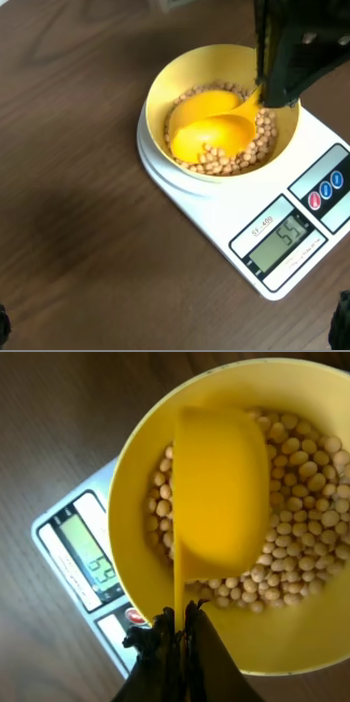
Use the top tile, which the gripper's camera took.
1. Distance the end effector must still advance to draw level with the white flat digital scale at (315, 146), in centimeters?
23.6cm forward.
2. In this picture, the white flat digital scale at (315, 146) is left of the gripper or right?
Confirmed: right.
